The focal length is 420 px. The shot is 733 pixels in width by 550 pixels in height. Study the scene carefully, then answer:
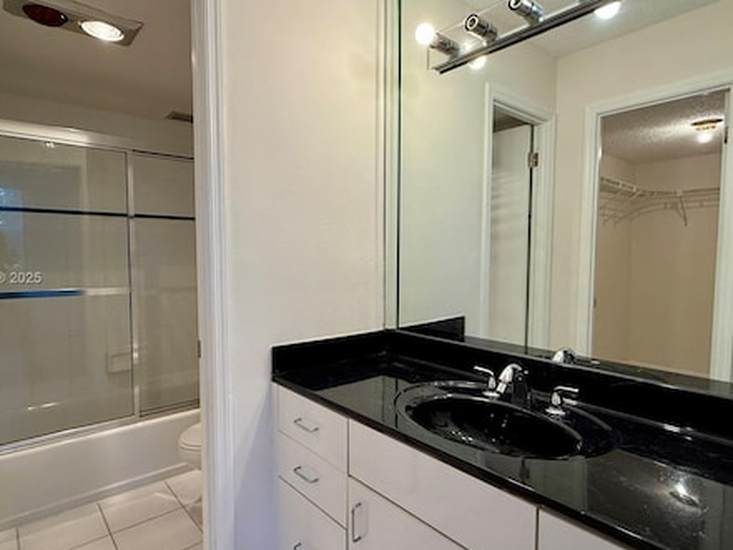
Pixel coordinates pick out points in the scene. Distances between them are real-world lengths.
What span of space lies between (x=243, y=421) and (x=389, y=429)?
25.0 inches

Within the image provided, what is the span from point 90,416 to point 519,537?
275 cm

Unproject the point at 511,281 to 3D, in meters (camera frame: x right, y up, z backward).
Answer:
(0.66, -0.03, -1.95)

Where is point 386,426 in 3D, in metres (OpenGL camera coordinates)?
(0.05, -0.38, -1.07)

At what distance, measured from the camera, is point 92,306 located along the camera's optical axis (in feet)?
9.01

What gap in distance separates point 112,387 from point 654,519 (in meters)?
3.00

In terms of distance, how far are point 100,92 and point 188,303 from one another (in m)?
1.48

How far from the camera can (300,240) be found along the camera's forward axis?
155 cm

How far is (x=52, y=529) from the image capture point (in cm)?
193

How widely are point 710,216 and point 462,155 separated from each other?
3.22 feet

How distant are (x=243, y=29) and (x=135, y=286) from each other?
2.14 m

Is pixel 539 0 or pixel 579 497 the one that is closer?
pixel 579 497

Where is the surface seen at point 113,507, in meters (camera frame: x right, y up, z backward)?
(-1.29, -1.18, -2.11)

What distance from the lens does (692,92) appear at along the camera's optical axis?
59.8 inches

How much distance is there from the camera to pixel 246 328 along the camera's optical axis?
4.67 feet

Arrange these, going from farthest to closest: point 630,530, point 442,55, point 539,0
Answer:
point 442,55 > point 539,0 > point 630,530

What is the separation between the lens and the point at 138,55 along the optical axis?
201cm

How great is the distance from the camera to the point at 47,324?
2.59 meters

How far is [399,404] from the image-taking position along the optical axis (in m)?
1.24

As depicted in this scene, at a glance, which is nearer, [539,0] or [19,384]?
[539,0]

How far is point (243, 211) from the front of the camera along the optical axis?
4.56 feet

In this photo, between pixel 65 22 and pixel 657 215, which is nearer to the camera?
pixel 65 22

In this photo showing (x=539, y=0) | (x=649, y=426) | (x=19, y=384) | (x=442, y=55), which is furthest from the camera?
(x=19, y=384)
